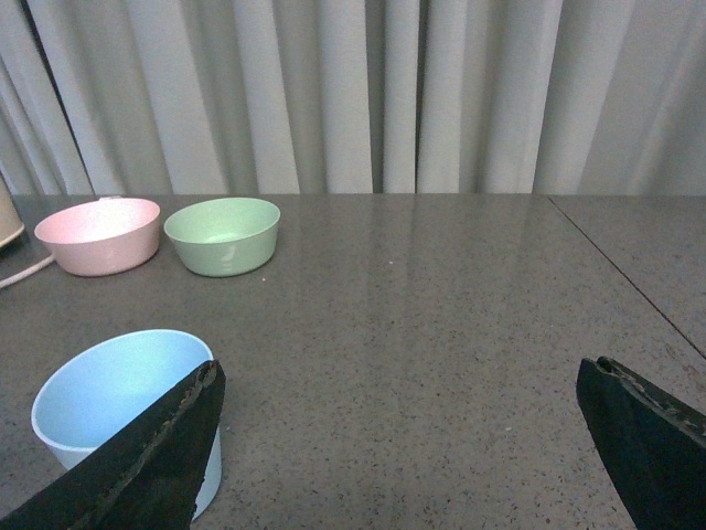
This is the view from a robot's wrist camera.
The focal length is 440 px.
How far does the camera sit from the point at (660, 287) in inches? Reply in plain English.
=> Close to 16.5 inches.
What distance separates the point at (489, 463) from the point at (599, 180) in inches? Reply in plain English.
=> Roughly 21.9 inches in a straight line.
What's the range from the camera to the point at (565, 35) in inches? Reply in plain English.
=> Close to 21.9 inches.
The point at (489, 463) nearer to the lens than the point at (327, 78)?
=> yes
From the viewpoint of this shot, is the point at (333, 242) under 40 inches away?
=> yes
What is the depth value of the point at (599, 180) in inches? Reply in plain English.
=> About 25.9 inches from the camera.
The point at (510, 411) — depth in inches? Reply in plain English.
=> Roughly 11.4 inches from the viewpoint.
Based on this photo, what's the distance between the point at (510, 411) and the point at (660, 287) in inches? Reply in plain English.
=> roughly 9.6 inches
